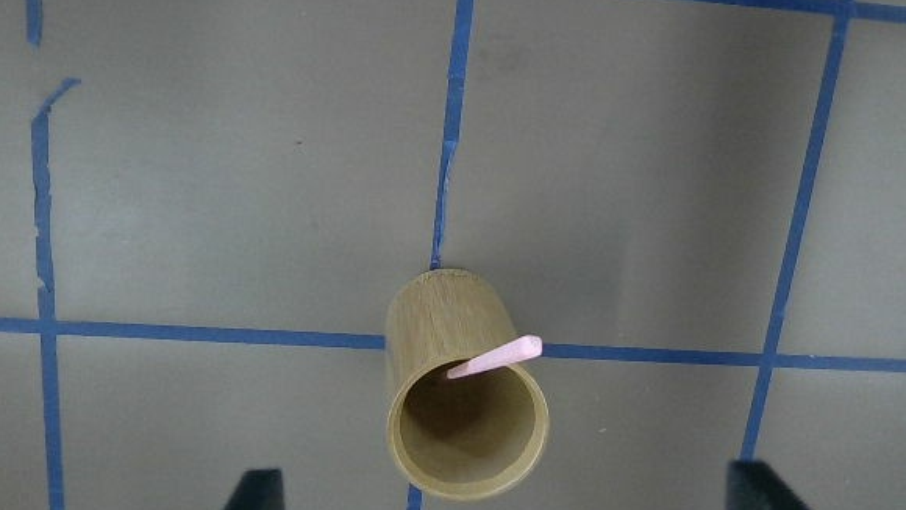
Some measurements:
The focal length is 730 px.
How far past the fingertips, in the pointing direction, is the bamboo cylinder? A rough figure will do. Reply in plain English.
25 centimeters ahead.
